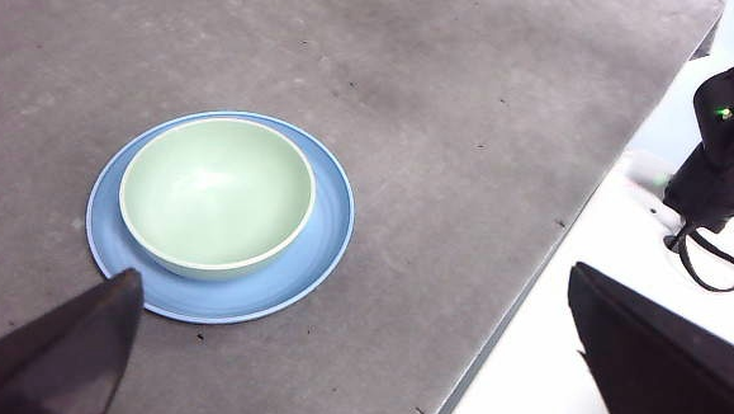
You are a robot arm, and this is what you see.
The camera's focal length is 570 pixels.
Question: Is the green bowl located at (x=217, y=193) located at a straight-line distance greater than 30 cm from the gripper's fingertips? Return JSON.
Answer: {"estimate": true}

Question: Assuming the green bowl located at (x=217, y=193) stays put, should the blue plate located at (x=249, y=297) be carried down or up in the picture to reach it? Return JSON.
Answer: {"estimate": "up"}

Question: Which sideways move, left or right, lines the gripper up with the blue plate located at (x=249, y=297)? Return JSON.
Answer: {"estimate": "left"}

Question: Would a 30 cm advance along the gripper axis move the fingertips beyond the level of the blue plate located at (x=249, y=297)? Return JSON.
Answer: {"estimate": true}

